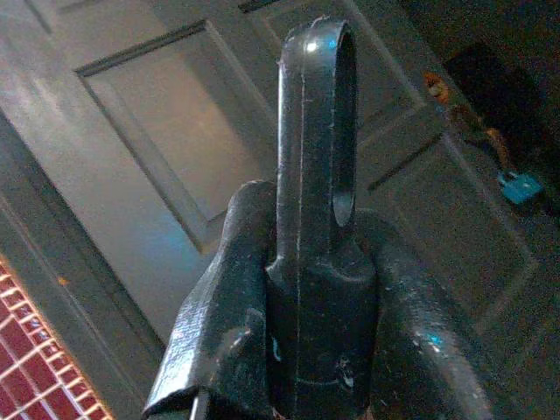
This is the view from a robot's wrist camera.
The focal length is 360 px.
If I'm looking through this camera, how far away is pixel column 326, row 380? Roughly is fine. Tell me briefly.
3 inches.
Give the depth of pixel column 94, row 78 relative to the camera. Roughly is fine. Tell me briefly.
22 inches, roughly.
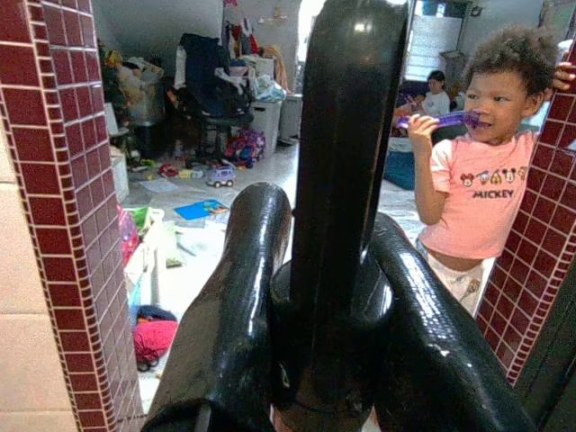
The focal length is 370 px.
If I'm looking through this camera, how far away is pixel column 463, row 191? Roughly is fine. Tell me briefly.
34 inches.
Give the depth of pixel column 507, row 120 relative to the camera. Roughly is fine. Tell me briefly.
31 inches, roughly.
